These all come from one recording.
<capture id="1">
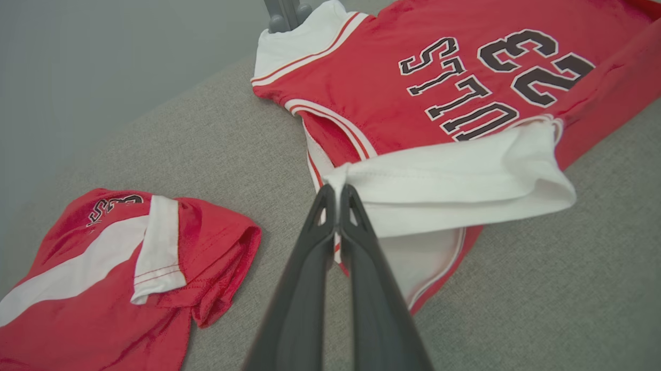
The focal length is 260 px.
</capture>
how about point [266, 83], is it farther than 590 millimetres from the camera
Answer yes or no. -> No.
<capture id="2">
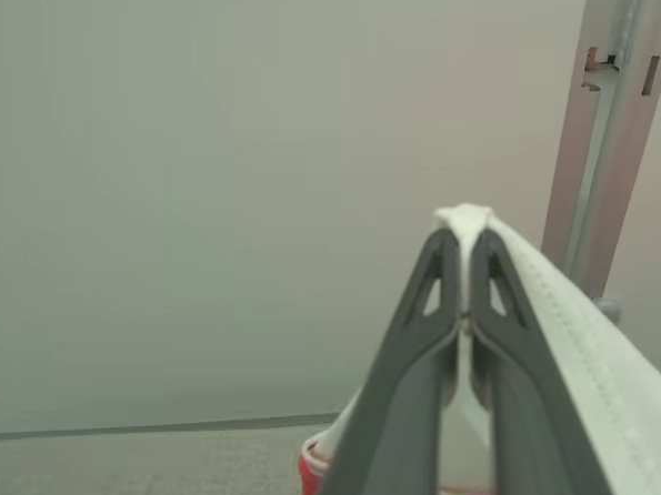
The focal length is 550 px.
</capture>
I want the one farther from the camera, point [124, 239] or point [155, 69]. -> point [124, 239]
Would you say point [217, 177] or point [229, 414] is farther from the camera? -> point [229, 414]
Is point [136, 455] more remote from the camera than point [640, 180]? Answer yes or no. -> No.
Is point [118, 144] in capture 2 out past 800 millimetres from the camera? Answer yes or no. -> No.
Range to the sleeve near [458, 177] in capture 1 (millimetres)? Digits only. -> 125
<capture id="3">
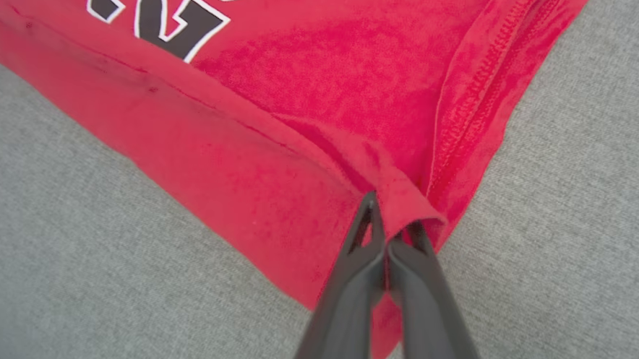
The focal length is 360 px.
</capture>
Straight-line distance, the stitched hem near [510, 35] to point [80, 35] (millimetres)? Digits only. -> 196
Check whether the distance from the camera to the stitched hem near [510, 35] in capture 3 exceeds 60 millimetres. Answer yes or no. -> Yes.
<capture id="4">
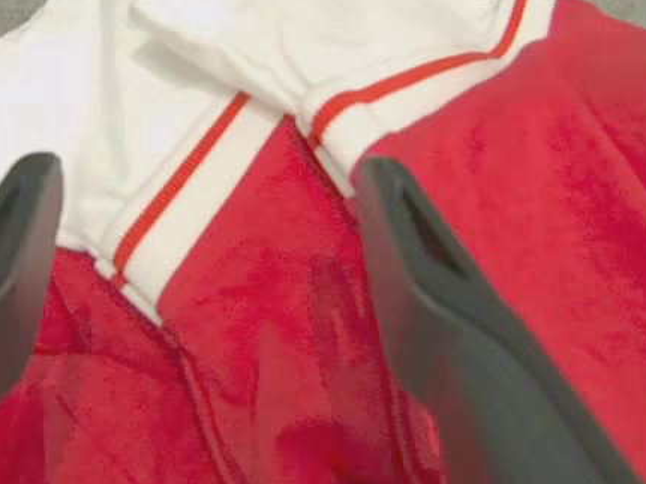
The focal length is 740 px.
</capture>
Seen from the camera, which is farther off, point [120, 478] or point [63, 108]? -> point [63, 108]
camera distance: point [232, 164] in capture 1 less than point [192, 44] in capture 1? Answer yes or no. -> Yes.
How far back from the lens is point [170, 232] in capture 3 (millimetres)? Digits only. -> 178
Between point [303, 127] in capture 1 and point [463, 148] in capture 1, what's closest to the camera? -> point [463, 148] in capture 1
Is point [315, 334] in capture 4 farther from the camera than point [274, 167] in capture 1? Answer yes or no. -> No.
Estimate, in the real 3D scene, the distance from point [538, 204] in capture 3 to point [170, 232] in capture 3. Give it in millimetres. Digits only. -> 166
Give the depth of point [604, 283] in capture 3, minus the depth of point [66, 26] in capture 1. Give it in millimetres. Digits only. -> -280
